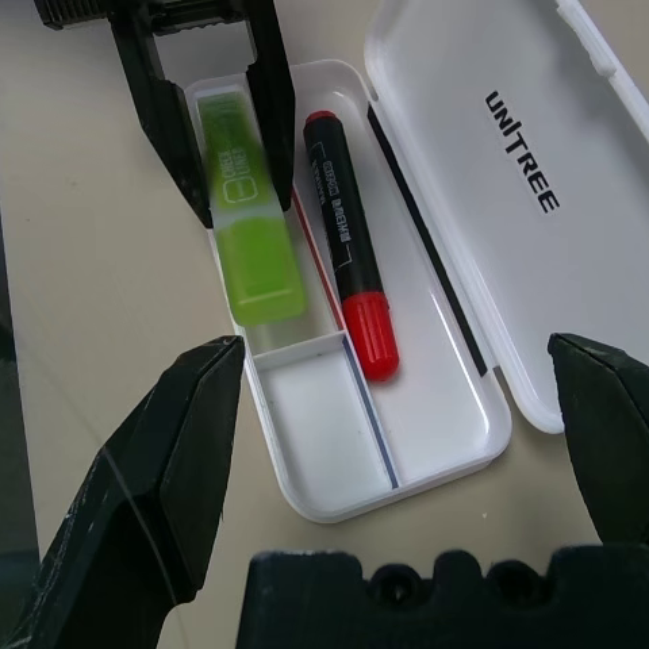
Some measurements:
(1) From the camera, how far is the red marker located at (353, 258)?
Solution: About 21.2 cm from the camera.
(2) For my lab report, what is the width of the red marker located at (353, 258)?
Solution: 1.7 cm or so.
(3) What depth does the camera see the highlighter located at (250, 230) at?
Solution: Maybe 18.9 cm.
